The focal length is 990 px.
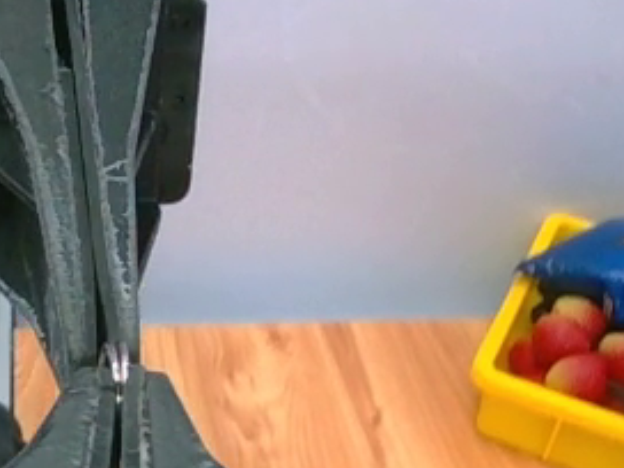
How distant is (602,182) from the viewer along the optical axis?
34.15 inches

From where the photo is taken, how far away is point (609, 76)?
2.669ft

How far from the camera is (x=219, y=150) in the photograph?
0.763 m

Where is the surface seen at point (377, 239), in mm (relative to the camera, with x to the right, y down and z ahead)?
(50, 6, 846)

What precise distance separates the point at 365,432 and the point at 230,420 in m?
0.095

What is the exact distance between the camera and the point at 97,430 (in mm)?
114

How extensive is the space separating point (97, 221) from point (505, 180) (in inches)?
27.79

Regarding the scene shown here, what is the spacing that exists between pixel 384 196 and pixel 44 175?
0.667 meters

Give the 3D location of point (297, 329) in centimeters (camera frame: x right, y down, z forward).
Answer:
(-1.5, 7.6, 79.4)

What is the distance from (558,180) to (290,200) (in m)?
0.222

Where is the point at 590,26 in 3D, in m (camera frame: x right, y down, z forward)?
(0.198, -0.151, 0.783)

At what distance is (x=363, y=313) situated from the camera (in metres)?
0.888

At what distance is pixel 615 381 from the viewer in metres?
0.707

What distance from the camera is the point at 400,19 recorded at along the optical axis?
740 millimetres

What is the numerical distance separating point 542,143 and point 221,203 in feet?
0.846

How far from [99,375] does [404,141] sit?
2.186ft

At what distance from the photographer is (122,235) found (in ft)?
0.544

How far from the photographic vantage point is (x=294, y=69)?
0.742 m
